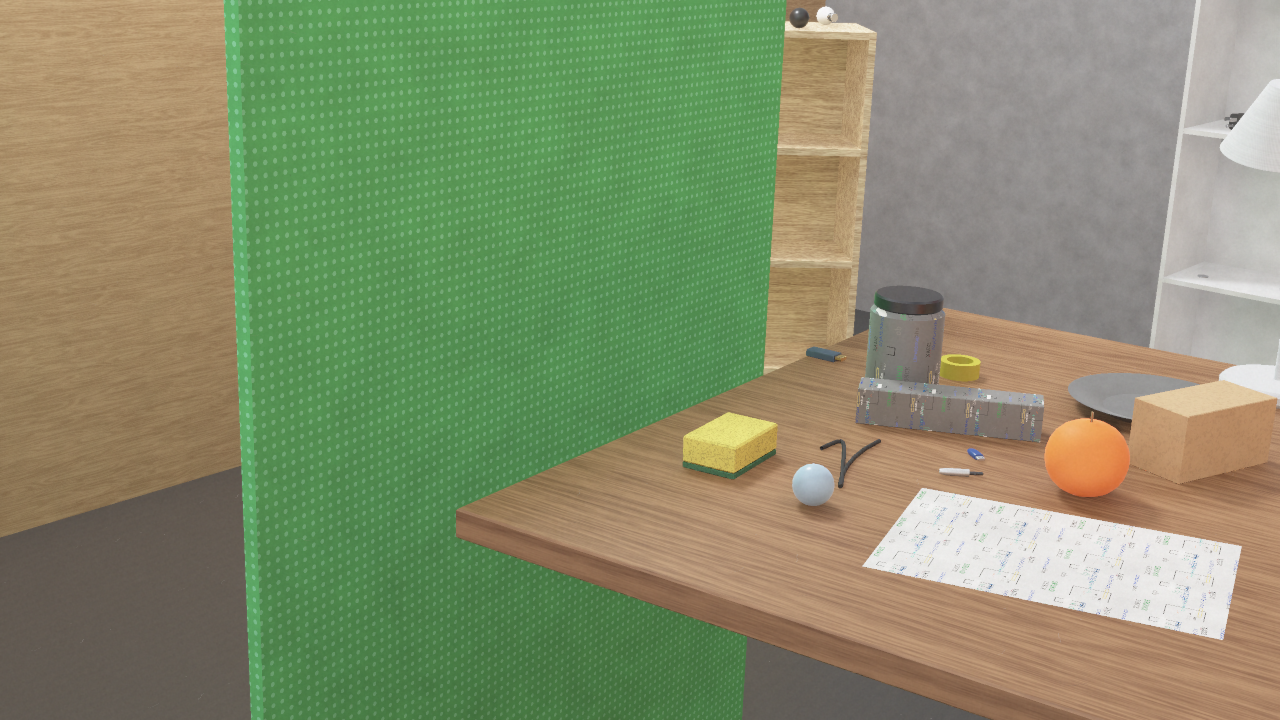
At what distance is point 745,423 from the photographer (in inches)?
64.32

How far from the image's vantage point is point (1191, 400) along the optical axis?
163.7 centimetres

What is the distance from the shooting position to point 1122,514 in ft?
5.003

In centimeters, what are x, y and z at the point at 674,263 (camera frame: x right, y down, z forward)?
(4.7, -13.2, 218.7)

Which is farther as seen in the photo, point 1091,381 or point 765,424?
point 1091,381

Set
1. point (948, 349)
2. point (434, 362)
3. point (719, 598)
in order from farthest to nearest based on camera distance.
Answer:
point (948, 349) > point (434, 362) > point (719, 598)

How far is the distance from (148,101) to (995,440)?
96.39 inches

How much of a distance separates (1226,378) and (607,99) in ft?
2.687

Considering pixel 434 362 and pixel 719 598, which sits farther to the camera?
pixel 434 362

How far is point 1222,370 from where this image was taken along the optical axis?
1.998 metres

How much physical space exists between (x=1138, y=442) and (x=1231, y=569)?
0.836 ft

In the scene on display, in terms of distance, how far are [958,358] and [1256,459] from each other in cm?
39.4

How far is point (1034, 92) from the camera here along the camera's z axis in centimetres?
504.5

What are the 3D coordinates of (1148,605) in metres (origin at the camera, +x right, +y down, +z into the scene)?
(0.423, 0.204, 1.332)

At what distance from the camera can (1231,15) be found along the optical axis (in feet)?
9.180

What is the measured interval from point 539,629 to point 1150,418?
2.797 ft

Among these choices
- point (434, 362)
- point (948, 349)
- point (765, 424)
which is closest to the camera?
point (765, 424)

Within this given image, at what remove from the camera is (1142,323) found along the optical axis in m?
4.965

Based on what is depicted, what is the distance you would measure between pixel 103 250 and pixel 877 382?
2.319 meters

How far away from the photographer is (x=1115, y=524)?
1500mm

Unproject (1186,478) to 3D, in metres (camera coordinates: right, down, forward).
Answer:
(0.550, 0.119, 1.611)

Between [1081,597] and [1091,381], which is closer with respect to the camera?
[1081,597]

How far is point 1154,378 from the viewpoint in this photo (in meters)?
1.902
